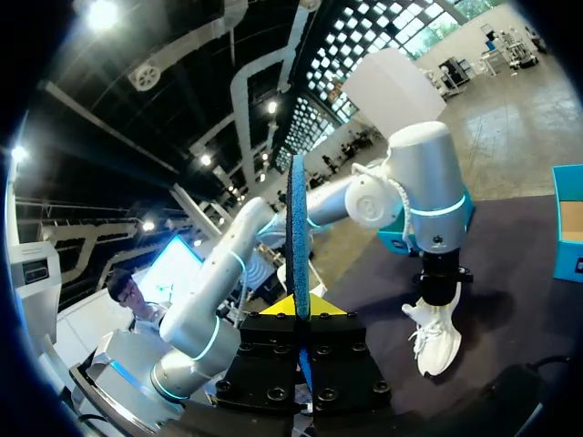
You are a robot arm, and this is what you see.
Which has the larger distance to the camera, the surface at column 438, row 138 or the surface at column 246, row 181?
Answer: the surface at column 246, row 181
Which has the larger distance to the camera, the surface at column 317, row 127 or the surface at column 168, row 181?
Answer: the surface at column 317, row 127
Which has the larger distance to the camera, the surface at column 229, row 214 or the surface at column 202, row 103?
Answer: the surface at column 229, row 214
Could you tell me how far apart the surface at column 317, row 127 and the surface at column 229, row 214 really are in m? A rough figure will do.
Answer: 5.3 m
